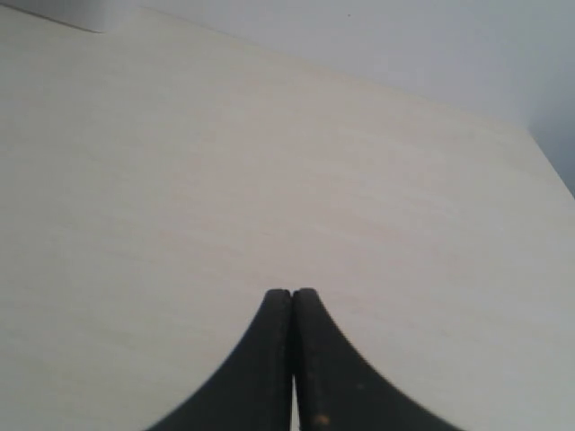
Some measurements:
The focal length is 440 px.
The z-distance from the camera to the spot at pixel <234, 157> is 43.0 centimeters.
The table at <531, 136> is at a depth of 71.8 centimeters.
Looking at the spot at pixel <149, 329> and the spot at pixel <57, 111>, the one further back is the spot at pixel <57, 111>.
The camera depth at the spot at pixel <560, 289> is 42.1 centimeters.
The distance from the table at <531, 136> to the spot at pixel <573, 129> is 6.1 centimeters.
Given the spot at pixel <109, 202> and the spot at pixel <573, 129>, the farther one from the lens is the spot at pixel <573, 129>.
Looking through the camera, the spot at pixel <437, 18> is about 61.1 centimeters away.
